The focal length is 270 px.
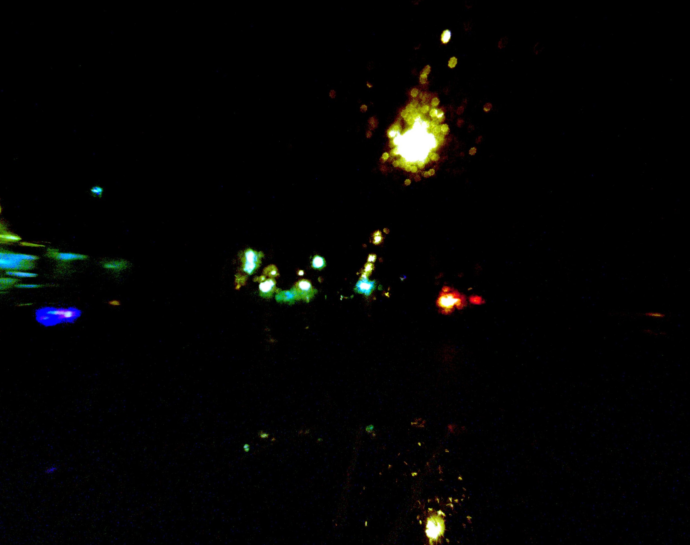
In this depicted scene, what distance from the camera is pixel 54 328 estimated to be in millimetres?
4941

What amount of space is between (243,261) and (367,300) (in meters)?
13.7

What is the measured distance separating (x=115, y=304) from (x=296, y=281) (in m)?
17.9

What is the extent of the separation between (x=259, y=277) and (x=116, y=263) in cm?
1197

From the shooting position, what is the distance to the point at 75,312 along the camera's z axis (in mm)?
5331

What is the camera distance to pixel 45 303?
485cm

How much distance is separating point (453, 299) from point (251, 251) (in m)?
17.7

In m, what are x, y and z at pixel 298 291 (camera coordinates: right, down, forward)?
(-4.00, 1.67, 24.08)

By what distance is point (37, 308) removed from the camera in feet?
15.0

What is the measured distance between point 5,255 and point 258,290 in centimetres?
1813

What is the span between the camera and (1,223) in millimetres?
3795

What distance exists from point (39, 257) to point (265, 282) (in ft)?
58.8

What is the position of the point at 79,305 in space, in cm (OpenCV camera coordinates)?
(-489, 62, 538)

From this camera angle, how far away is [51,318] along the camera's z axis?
4.97 m

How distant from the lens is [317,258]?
2532 centimetres

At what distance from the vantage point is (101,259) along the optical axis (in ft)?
18.1

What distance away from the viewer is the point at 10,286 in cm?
440

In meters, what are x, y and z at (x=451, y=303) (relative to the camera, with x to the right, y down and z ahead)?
(3.29, 0.95, 8.12)
